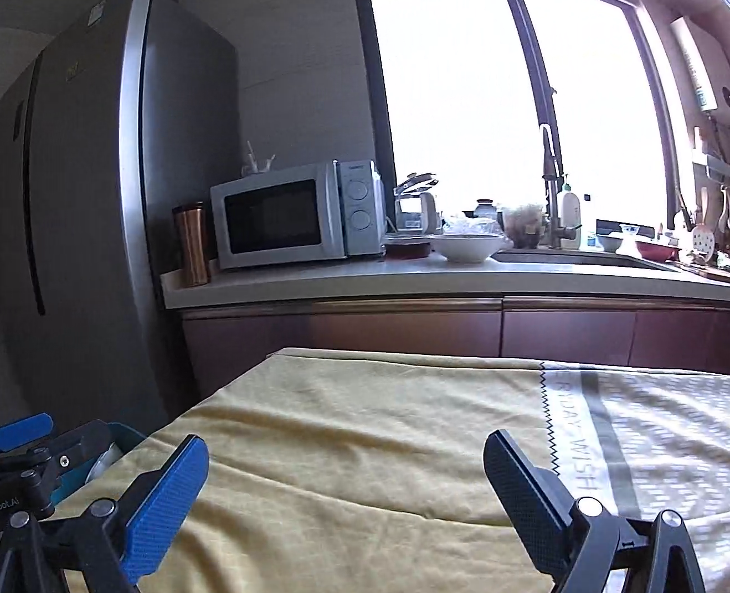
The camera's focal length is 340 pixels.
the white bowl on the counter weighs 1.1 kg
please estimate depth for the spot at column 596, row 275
about 57 centimetres
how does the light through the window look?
very bright and overexposed
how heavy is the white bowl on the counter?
1.1 kg
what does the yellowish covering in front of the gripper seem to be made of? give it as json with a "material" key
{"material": "fabric"}
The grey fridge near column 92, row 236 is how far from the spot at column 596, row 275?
about 111 centimetres
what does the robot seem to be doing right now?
its open gripper is held over a cloth-covered table, with nothing grasped yet.
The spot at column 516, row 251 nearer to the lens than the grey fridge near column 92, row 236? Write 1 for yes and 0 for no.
0
